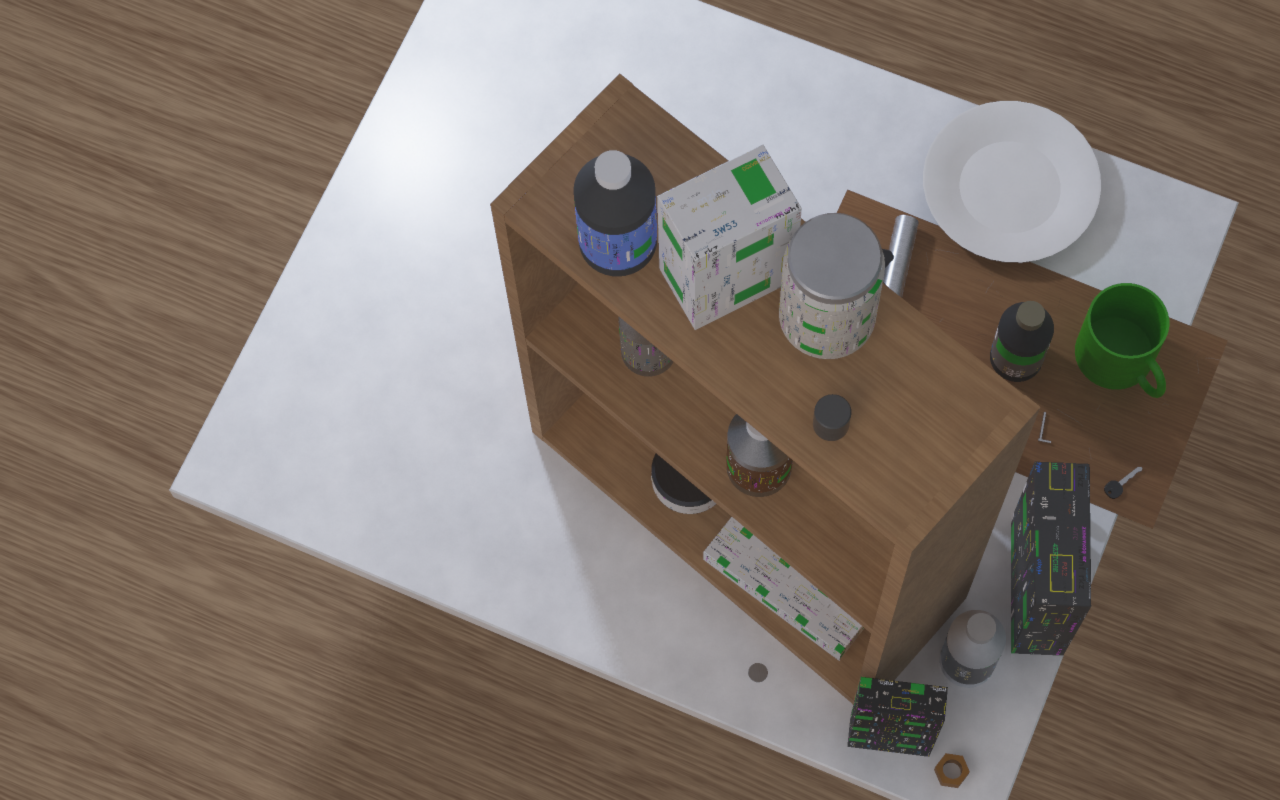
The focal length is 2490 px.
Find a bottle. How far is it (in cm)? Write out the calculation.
Location: (616, 213)
Opposite edges: (576, 217), (655, 209)
Size in the image = √((655 − 576)² + (217 − 209)²) = 79 px
True size ≈ 6.7 cm
Distance from the camera = focal length × true size / size in the image = 2490 × 6.7 / 79 = 211.2 cm
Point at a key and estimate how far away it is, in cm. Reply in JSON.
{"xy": [1117, 485], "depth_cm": 276.8}
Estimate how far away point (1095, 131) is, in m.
3.685
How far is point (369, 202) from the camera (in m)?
2.909
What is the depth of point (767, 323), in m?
2.180
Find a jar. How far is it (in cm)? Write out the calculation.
Location: (831, 285)
Opposite edges: (782, 281), (880, 290)
Size in the image = √((880 − 782)² + (290 − 281)²) = 98 px
True size ≈ 8.1 cm
Distance from the camera = focal length × true size / size in the image = 2490 × 8.1 / 98 = 205.8 cm
